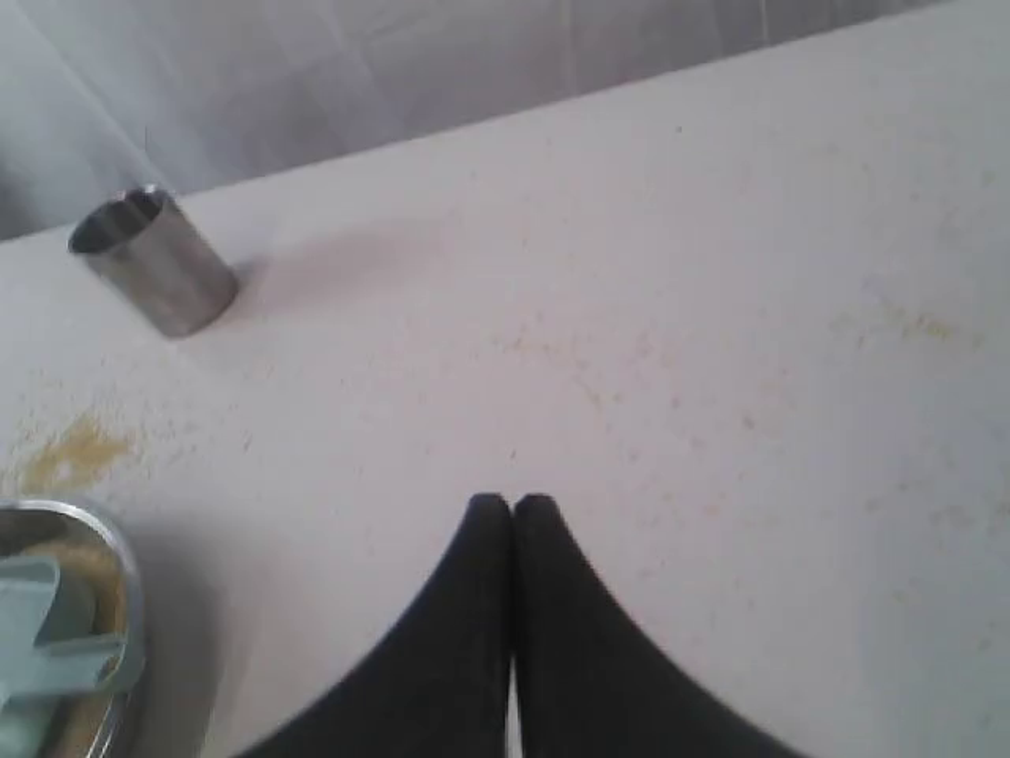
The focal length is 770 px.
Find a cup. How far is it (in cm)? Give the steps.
Pixel: (134, 240)
Edge pixels: (103, 206), (215, 317)
Span in pixels = sqrt((215 - 103)^2 + (317 - 206)^2) = 158 px
Real span: about 10.6 cm
Distance = focal length * real span / span in pixels = 770 * 10.6 / 158 = 51.7 cm
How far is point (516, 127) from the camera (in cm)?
61.5
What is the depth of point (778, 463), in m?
0.33
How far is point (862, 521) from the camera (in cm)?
30.3
